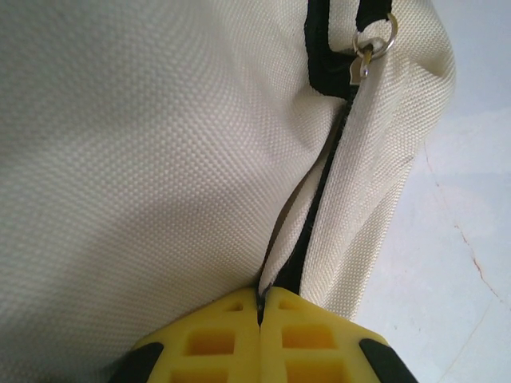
What is the separation between the fingertips and the black strap near (373, 11)?

9.2 cm

What is the separation between the fingertips and the bag near (169, 145)?

5.7 cm

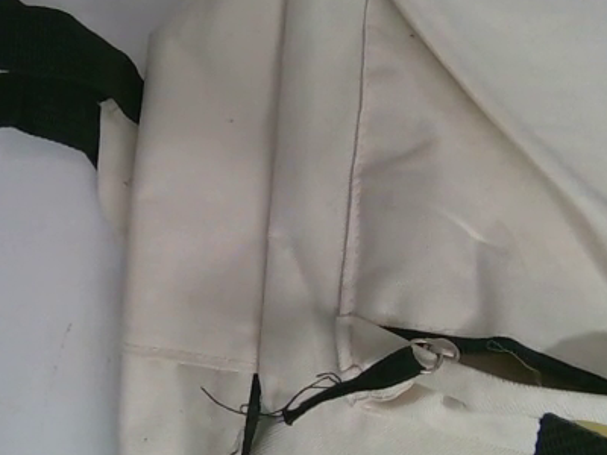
What is the separation between the fingertips and the black strap near (29, 69)?

17.0 cm

What is the separation between the fingertips and the bag near (413, 205)?

14.1 cm

